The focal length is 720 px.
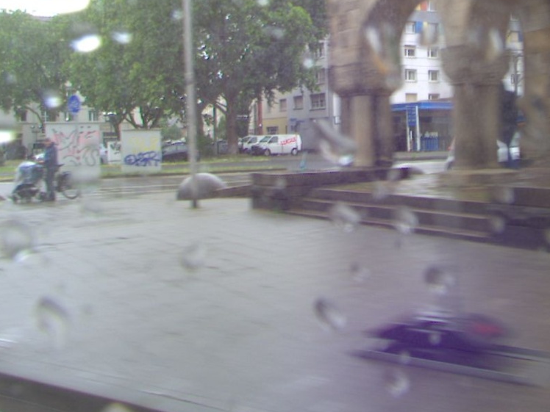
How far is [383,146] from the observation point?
44.1 ft

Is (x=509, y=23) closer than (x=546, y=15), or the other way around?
(x=509, y=23)

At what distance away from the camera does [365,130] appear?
1321cm

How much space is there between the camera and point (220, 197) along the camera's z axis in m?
17.1

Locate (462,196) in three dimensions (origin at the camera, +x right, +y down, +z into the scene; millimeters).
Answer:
(2710, -128, 10252)

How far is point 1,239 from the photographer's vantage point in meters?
10.9

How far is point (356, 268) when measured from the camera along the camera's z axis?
7.22 meters

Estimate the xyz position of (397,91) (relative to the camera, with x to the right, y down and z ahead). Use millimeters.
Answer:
(2330, -2093, 13440)

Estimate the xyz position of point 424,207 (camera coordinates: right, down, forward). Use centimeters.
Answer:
(208, 2, 989)

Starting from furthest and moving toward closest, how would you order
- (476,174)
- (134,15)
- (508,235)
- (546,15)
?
(134,15) > (546,15) > (476,174) > (508,235)

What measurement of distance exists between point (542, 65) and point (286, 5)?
44.8m

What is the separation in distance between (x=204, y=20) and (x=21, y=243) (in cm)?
5056

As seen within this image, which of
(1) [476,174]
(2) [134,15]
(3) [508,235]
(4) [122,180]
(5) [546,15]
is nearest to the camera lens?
(3) [508,235]

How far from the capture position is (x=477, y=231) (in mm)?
8599

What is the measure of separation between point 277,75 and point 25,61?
2854cm

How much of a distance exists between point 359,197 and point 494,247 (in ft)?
11.8

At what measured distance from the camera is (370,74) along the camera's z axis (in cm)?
1300

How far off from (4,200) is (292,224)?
1313cm

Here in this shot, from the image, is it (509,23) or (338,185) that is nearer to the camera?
(509,23)

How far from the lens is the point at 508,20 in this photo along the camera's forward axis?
35.6 feet

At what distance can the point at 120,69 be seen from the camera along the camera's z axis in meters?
60.1

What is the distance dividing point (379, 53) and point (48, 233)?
21.1 feet

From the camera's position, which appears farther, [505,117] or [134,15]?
[134,15]
